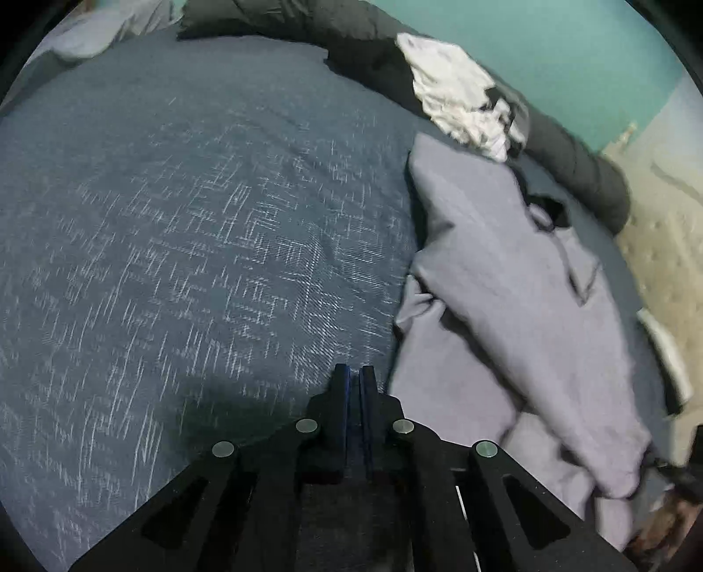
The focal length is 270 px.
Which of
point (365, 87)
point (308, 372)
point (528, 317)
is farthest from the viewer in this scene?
point (365, 87)

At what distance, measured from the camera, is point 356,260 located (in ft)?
0.53

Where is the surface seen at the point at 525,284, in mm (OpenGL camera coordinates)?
(138, 12, -186)

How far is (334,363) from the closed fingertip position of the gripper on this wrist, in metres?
0.01

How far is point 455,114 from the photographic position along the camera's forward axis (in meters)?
0.39

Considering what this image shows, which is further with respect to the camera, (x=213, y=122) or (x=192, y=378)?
(x=213, y=122)

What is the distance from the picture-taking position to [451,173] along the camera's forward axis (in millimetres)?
232

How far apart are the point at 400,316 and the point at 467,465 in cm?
9.5

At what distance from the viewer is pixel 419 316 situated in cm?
14.6

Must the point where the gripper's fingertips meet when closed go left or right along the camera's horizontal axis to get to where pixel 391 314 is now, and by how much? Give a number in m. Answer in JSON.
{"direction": "right", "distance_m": 0.022}

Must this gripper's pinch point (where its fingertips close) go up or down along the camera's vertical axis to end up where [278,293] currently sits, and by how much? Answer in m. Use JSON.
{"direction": "up", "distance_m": 0.038}

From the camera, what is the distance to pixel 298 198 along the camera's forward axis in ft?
0.55

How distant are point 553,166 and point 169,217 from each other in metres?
1.03

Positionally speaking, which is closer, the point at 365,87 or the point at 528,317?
the point at 528,317

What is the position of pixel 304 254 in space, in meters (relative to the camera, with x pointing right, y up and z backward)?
(-0.027, 0.025, -0.148)

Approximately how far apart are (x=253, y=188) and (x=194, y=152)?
0.06 metres

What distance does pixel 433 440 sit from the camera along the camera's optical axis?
69 mm

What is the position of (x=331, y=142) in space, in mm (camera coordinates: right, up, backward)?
(-20, 143, -220)

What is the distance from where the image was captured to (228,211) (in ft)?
0.47

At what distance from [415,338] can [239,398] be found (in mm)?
92

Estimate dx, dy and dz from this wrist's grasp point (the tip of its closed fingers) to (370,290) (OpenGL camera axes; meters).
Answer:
(0.010, 0.040, -0.024)

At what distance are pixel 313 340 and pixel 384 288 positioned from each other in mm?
55

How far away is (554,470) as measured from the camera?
13.5 cm

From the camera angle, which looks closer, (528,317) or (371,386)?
(371,386)

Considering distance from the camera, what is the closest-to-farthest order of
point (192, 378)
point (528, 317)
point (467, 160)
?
point (192, 378) < point (528, 317) < point (467, 160)

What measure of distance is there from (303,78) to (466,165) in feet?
0.89

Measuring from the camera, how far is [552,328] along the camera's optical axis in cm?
18.6
